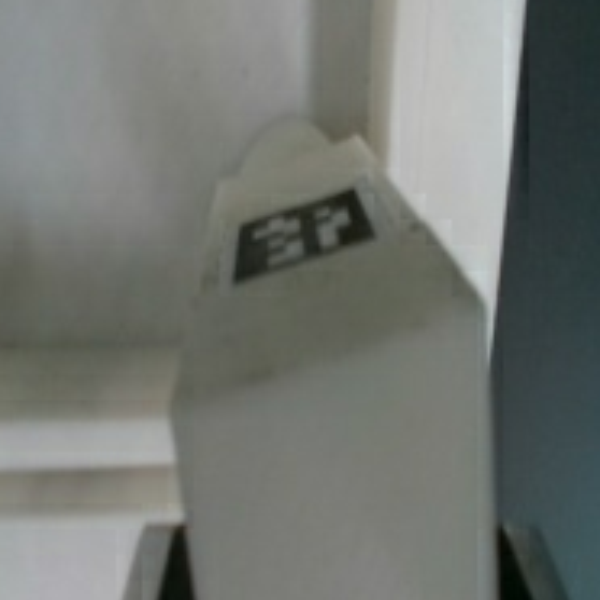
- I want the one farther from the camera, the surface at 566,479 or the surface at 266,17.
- the surface at 566,479
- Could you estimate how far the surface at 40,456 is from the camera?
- 12.2 centimeters
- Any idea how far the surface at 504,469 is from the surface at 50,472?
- 13.1 centimeters
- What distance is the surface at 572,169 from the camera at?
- 14.6 centimeters
